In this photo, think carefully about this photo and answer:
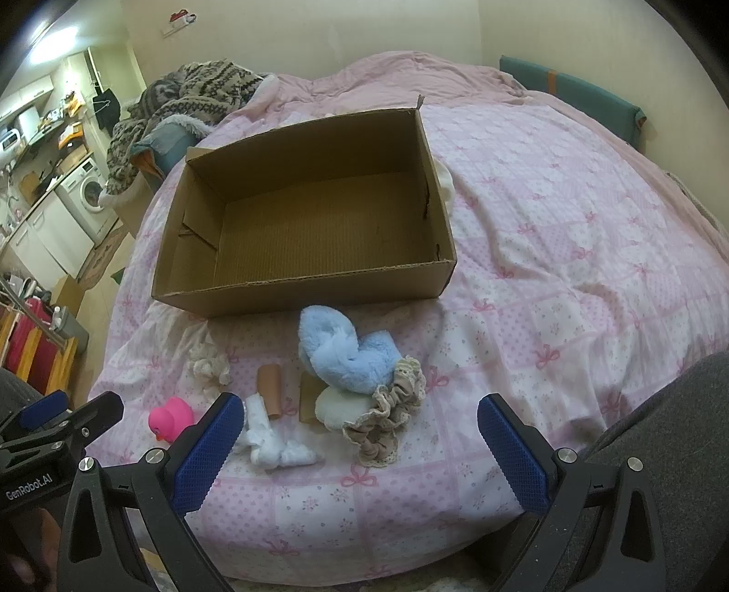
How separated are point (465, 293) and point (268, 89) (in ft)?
3.615

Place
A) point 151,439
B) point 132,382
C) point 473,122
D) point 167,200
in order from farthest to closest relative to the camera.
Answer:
point 473,122 > point 167,200 > point 132,382 > point 151,439

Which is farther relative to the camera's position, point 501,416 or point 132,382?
point 132,382

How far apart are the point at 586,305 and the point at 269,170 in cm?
39.7

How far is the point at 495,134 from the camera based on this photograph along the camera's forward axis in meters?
0.551

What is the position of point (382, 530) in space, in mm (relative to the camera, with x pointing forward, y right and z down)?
(143, 13, 158)

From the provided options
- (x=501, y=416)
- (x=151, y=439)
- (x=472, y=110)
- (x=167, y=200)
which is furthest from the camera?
(x=472, y=110)

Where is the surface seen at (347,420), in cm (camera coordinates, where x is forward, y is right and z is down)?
(16.4, -1.1, 7.8)

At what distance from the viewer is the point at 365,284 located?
0.224 metres

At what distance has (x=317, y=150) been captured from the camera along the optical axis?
11.61 inches

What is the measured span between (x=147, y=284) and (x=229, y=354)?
25.1 cm

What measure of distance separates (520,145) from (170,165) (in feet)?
2.636

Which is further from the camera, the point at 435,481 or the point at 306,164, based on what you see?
the point at 306,164

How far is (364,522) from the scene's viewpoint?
0.144 meters

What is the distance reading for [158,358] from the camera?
0.269m

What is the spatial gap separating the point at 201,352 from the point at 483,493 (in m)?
0.281

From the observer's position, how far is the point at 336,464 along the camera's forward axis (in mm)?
177

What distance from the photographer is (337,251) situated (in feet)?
1.033

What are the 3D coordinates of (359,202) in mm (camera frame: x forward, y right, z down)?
(333, -7, -114)

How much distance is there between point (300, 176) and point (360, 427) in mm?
306

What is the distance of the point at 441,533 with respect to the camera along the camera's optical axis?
0.141 meters

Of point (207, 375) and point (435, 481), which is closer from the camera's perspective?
point (435, 481)

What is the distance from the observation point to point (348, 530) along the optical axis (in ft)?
0.467
